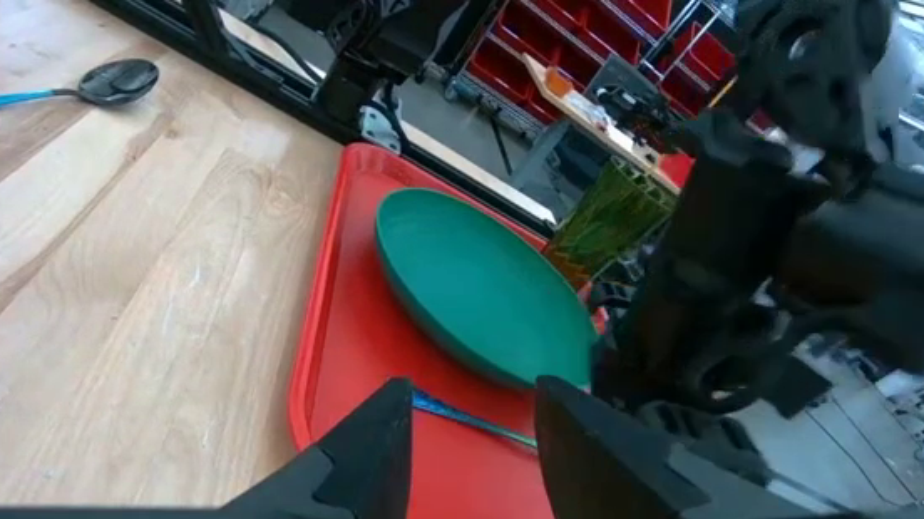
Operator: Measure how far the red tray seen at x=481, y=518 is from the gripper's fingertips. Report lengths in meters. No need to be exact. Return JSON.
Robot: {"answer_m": 0.26}
